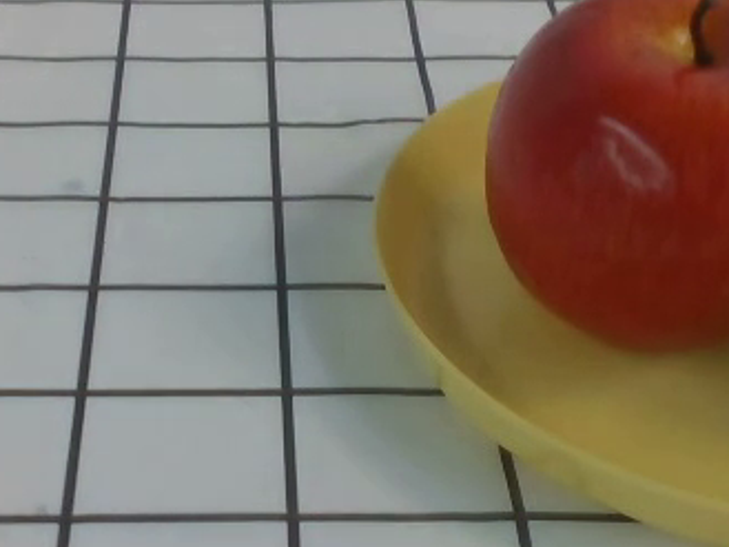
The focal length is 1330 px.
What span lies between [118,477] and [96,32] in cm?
20.7

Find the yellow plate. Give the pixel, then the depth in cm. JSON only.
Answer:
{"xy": [586, 435], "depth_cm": 29.9}

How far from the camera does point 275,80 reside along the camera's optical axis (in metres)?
0.42

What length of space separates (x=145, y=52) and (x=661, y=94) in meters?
0.21

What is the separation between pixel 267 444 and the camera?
296 mm

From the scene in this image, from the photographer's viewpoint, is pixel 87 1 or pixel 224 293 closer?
pixel 224 293

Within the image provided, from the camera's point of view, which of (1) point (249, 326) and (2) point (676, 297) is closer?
(2) point (676, 297)

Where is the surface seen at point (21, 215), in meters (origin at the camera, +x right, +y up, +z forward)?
(-0.094, 0.016, 0.361)

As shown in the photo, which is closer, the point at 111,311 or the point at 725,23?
the point at 725,23

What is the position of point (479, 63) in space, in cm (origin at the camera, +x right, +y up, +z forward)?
(3.6, 6.7, 44.0)

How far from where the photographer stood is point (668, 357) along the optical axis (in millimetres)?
321

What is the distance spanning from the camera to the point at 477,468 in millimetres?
293

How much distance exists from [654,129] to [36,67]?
22.3 centimetres

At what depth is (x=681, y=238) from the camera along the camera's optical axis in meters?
0.28

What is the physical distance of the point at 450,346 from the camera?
31.7 centimetres

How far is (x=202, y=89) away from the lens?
0.42 meters

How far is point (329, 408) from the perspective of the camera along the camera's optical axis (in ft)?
1.00

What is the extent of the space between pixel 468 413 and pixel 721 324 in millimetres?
57
